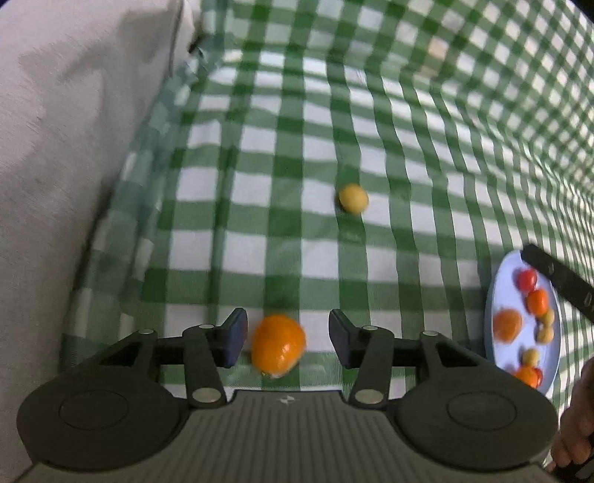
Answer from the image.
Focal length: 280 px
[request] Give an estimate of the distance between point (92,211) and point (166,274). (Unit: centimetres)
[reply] My estimate is 7.2 cm.
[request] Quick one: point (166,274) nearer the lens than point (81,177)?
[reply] No
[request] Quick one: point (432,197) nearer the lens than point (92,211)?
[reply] No
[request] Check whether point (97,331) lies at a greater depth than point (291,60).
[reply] No
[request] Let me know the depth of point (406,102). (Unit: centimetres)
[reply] I'd say 33.9 cm.
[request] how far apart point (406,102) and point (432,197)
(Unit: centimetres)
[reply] Roughly 16.7 cm.
